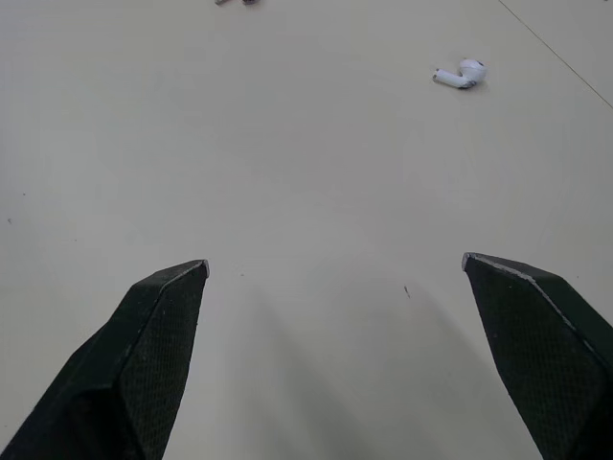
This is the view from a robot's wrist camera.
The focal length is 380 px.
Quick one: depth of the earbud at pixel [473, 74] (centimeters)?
Somewhere near 21.8 centimeters.
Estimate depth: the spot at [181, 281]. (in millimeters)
Close to 84 millimeters.
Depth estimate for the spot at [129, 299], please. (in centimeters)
Estimated at 7.2 centimeters.
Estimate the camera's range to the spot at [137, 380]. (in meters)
Estimated at 0.061 meters.
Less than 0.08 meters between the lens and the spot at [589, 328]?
Yep.
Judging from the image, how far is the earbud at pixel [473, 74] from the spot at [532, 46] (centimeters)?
roughly 5.4 centimeters
